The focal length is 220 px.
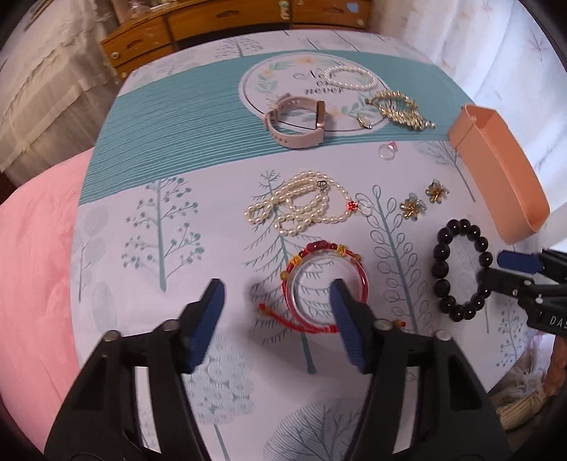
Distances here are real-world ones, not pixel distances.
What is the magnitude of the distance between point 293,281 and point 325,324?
39mm

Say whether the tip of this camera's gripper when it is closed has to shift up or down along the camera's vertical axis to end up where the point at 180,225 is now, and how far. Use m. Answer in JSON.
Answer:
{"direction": "up", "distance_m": 0.033}

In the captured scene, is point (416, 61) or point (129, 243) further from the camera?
point (416, 61)

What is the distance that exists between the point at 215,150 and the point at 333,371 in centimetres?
21.4

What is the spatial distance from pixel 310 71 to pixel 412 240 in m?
0.26

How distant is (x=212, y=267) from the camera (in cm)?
15.6

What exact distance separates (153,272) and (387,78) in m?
0.39

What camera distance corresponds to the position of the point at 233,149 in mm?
197

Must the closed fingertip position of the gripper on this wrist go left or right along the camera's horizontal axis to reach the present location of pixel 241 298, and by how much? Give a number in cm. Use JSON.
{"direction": "left", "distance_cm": 2.6}

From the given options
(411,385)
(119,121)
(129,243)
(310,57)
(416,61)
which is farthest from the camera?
(416,61)

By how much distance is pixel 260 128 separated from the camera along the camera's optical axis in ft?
0.68

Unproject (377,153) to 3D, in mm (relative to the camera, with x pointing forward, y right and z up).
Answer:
(190, 98, 68)

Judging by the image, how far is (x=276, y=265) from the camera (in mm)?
155

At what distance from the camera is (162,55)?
64.8 cm

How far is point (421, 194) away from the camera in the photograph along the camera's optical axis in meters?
0.17

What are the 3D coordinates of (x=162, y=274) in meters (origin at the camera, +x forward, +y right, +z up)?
(0.155, -0.094, -0.041)

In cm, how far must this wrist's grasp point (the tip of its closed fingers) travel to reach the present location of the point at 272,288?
2.2

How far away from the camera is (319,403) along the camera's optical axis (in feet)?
0.38

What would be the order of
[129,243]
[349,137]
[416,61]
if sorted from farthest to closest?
[416,61]
[349,137]
[129,243]

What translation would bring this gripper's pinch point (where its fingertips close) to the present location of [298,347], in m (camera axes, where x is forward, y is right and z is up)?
(0.002, 0.015, -0.051)

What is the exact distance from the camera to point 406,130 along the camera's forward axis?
0.665 feet

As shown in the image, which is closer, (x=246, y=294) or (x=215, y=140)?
(x=246, y=294)

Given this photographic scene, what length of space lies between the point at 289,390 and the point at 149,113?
347 mm

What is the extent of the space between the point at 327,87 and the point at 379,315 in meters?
0.26

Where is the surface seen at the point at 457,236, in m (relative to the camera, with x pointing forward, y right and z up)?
(0.154, 0.170, -0.012)

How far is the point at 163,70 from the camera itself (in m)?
0.29

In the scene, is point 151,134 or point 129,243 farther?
point 151,134
